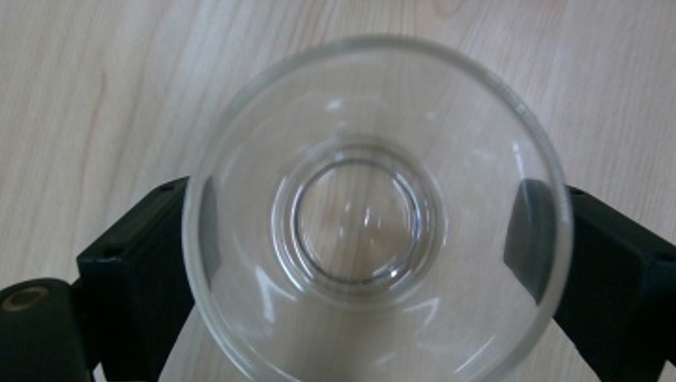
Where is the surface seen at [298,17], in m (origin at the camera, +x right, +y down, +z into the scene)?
(-0.016, -0.071, 0.165)

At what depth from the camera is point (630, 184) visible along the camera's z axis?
0.160 metres

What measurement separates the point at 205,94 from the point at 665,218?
0.187m

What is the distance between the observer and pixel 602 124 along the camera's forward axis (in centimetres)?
16.1

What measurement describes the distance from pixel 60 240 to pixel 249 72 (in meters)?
0.103

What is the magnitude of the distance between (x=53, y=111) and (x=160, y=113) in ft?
0.149

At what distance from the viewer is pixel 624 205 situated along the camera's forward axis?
0.159m

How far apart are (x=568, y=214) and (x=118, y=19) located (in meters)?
0.178

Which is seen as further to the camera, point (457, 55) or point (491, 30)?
point (491, 30)

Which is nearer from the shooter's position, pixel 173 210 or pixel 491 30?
pixel 173 210

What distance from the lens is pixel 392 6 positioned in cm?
16.4

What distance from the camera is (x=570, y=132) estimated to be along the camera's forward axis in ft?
0.528

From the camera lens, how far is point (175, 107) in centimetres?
16.3

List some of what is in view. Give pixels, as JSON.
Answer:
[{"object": "clear round glass cup", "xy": [377, 223]}]

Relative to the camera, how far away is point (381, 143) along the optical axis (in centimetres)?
15.0

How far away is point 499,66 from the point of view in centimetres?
16.2

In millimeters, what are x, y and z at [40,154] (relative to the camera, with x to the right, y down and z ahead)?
(-123, -15, 162)
